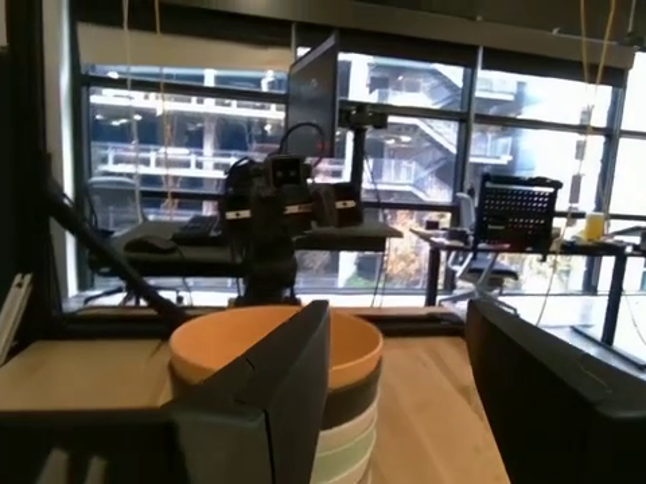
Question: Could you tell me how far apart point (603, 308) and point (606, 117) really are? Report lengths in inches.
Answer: About 73.9 inches.

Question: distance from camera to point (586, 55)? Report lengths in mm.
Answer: About 3817 millimeters.

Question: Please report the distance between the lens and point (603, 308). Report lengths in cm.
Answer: About 382.6 centimeters.

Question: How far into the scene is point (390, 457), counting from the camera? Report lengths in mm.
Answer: About 469 millimeters.

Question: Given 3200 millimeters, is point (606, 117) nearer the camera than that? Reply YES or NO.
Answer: NO.

